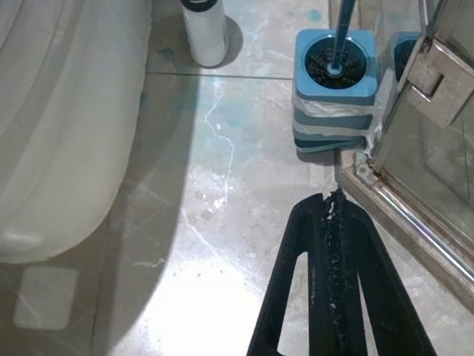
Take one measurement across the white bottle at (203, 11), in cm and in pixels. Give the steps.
Actual span ≈ 5.4 cm
Edge pixels: (183, 14), (223, 9)
Span in pixels = √((223 - 183)² + (14 - 9)²) = 40 px
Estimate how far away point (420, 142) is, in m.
0.541
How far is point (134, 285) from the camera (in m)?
0.675
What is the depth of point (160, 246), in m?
0.692
